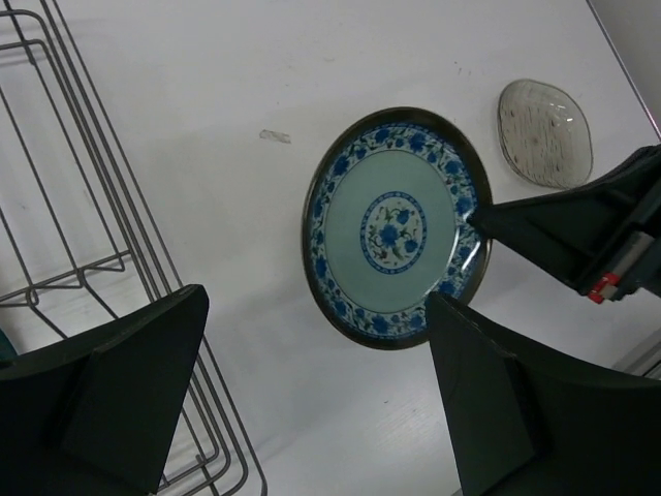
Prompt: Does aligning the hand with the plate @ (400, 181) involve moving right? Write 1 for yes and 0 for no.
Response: 1

